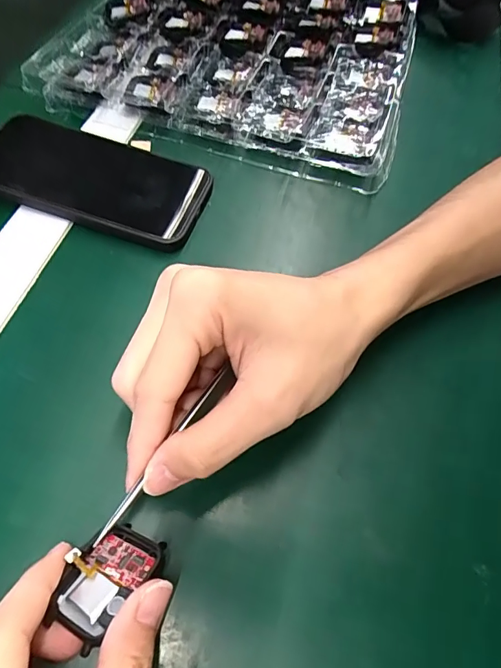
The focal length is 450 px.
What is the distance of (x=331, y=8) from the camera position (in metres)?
0.446

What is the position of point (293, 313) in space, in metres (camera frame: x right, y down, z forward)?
(0.018, -0.008, 0.192)

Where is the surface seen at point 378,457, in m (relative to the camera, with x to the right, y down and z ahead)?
(0.067, 0.066, 0.239)

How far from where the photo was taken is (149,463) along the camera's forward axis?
0.190 meters

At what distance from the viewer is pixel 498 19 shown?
1.597 feet

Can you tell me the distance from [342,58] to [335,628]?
44.0 centimetres

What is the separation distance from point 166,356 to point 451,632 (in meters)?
0.176

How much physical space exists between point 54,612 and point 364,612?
13.5 cm

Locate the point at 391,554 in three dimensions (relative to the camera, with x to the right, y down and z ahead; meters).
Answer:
(0.068, 0.107, 0.218)

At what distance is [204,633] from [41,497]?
99mm

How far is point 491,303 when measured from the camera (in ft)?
0.960

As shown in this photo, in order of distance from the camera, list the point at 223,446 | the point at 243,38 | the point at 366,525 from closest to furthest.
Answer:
the point at 223,446 < the point at 366,525 < the point at 243,38

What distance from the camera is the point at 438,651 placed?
0.196 m

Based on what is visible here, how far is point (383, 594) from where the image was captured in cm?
20.8

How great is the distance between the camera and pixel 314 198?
0.340 m

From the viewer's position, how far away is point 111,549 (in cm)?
19.2

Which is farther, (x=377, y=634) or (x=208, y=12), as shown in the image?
(x=208, y=12)

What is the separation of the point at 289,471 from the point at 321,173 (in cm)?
22.8

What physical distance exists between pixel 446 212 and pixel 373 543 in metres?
0.185

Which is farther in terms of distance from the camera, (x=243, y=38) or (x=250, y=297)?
(x=243, y=38)

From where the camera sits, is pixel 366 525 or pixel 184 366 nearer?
pixel 184 366

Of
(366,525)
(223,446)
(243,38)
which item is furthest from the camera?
(243,38)

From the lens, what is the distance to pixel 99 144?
13.06 inches
